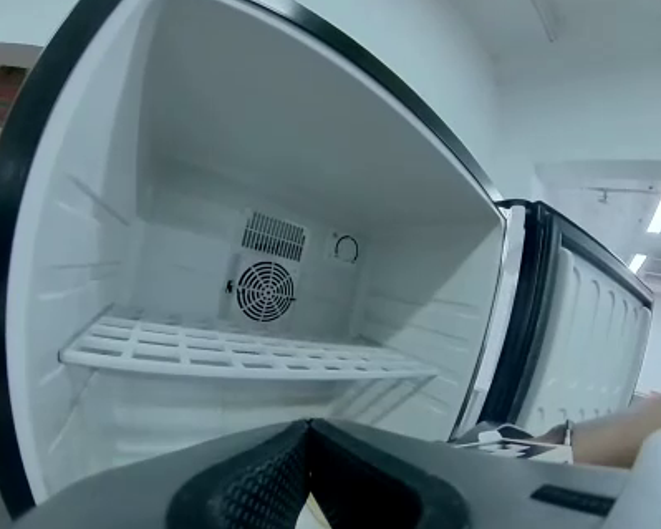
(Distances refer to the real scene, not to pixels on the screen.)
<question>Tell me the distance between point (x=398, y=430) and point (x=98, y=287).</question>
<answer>Around 0.387 meters.</answer>
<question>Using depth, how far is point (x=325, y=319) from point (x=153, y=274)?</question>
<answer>Around 0.255 meters.</answer>
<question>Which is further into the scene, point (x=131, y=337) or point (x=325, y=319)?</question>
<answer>Point (x=325, y=319).</answer>
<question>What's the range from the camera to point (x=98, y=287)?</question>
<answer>Around 0.141 meters.</answer>
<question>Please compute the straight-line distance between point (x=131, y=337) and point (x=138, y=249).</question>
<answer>Around 0.142 meters.</answer>
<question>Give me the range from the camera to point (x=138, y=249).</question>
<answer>Around 0.236 meters.</answer>
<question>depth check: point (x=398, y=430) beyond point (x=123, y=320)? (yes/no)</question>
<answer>Yes.</answer>
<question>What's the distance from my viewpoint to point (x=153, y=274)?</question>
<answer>Around 0.246 meters.</answer>
